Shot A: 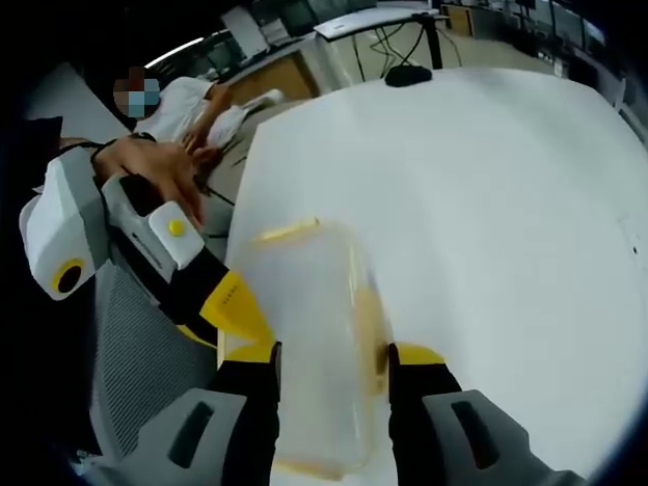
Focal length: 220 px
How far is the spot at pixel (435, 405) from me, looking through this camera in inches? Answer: about 2 inches
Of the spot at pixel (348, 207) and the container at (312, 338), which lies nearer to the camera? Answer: the container at (312, 338)
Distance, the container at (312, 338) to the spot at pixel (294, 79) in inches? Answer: about 74 inches
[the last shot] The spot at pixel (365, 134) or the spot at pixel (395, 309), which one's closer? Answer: the spot at pixel (395, 309)
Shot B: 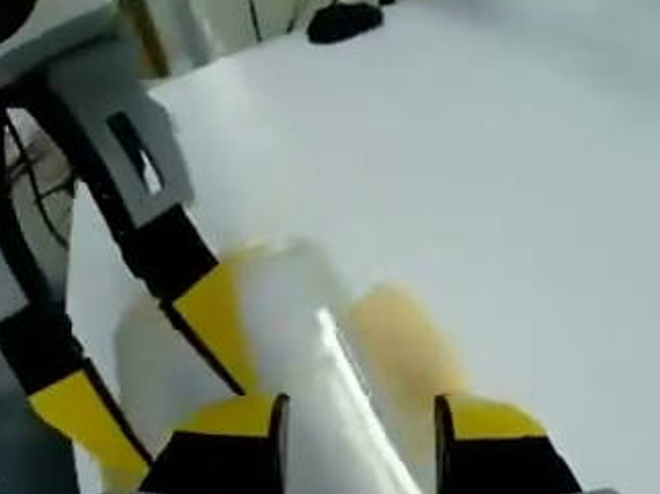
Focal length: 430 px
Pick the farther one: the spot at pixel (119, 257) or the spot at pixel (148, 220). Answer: the spot at pixel (119, 257)
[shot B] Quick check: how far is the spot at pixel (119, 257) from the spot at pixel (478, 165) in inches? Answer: about 11 inches
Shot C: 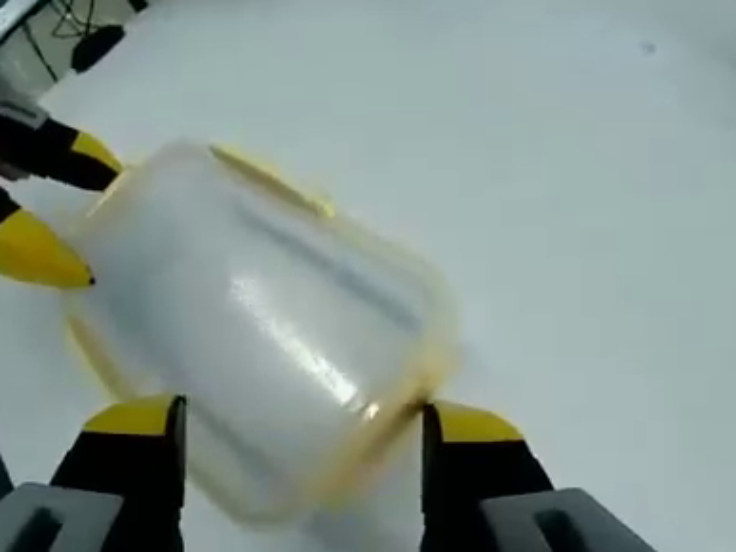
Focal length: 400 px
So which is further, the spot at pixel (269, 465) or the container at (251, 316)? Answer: the container at (251, 316)
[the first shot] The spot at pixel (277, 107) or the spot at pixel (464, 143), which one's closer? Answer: the spot at pixel (464, 143)
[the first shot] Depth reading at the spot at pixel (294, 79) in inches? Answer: about 56 inches
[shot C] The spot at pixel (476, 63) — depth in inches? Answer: about 11 inches
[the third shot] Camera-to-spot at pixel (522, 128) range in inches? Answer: about 10 inches
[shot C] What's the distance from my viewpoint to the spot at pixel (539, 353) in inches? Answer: about 7 inches
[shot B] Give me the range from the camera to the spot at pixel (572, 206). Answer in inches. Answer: about 10 inches
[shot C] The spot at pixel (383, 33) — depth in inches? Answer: about 12 inches
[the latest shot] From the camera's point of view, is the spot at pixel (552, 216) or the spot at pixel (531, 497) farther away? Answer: the spot at pixel (552, 216)
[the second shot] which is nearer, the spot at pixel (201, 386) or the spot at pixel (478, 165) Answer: the spot at pixel (201, 386)
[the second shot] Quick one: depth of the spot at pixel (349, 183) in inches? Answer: about 12 inches
